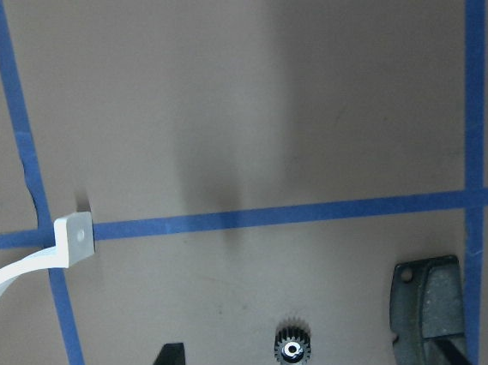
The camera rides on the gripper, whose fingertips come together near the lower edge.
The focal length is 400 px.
how far the small dark bearing gear from gripper fingers
Give it in cm. Roughly is fine. Write numbers in words. eight centimetres
